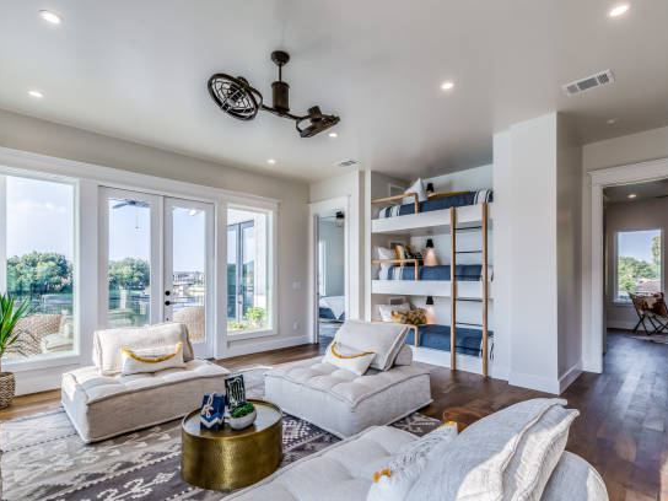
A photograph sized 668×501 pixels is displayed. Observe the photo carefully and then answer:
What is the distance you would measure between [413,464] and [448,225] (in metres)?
4.18

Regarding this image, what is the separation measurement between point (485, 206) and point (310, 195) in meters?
3.19

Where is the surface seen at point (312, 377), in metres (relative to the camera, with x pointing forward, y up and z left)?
(3.07, -1.05, 0.18)

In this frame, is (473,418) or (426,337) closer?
(473,418)

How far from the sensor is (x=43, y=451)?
100 inches

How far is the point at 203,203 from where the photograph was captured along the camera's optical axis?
529 centimetres

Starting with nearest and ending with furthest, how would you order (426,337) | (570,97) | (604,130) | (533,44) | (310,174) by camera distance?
(533,44), (570,97), (604,130), (426,337), (310,174)

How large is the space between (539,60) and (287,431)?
342 cm

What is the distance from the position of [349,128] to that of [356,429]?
10.0 ft

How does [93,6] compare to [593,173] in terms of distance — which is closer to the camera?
[93,6]

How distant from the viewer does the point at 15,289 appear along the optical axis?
3.82m

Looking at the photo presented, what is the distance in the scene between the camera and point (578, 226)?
14.7 ft

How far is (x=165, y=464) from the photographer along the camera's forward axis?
92.7 inches

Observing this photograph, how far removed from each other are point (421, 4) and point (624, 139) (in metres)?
3.58

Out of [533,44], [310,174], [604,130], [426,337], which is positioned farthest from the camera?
[310,174]

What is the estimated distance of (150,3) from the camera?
2244mm

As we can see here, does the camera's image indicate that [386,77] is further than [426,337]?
No

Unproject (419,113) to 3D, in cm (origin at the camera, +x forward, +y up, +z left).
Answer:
(381, 140, -87)

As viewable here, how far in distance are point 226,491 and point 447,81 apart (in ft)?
11.1

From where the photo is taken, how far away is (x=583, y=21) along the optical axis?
2.40m

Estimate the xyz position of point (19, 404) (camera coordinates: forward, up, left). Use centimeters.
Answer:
(350, -144, 295)

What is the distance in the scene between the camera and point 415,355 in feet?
17.1

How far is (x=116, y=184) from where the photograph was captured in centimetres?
440
